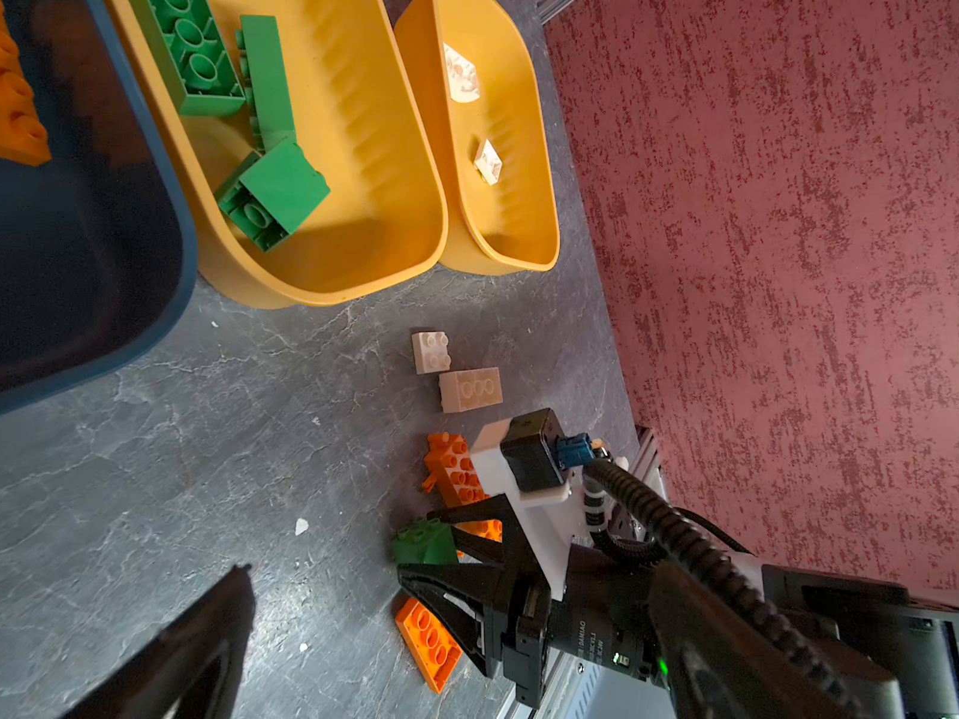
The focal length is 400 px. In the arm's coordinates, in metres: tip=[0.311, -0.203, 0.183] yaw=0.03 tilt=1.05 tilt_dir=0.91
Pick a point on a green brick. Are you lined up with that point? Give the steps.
Green brick: at (259, 41)
Spot straight below the gripper: (202, 525)
Gap right in the picture ≈ -0.018 m (measured in the arm's xy plane; from this camera angle, the point appears right of the landing spot)
Gap up in the picture ≈ 0.246 m
Picture right, in the arm's axes = (cos(yaw), sin(yaw)) = (cos(0.03), sin(0.03)) = (1.000, 0.030)
Picture up, in the arm's axes = (-sin(yaw), cos(yaw)) = (-0.030, 1.000)
Move = gap right × picture right + gap up × picture up = -0.018 × (1.000, 0.030) + 0.246 × (-0.030, 1.000) = (-0.025, 0.245) m
New position = tip + move = (0.311, -0.203) + (-0.025, 0.245) = (0.286, 0.042) m
Length of the move = √((-0.025)² + 0.245²) = 0.246 m
Lined up (within 0.02 m)? 0.246 ≥ 0.02, so no
